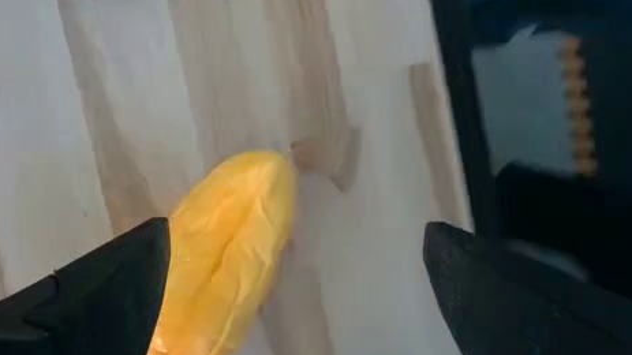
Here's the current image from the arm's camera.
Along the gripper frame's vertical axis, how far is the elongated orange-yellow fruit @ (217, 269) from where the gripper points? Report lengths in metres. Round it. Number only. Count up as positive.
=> -0.03
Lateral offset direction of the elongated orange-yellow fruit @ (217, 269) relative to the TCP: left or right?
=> left
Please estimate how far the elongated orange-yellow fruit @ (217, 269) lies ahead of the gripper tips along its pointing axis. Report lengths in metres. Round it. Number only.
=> 0.04
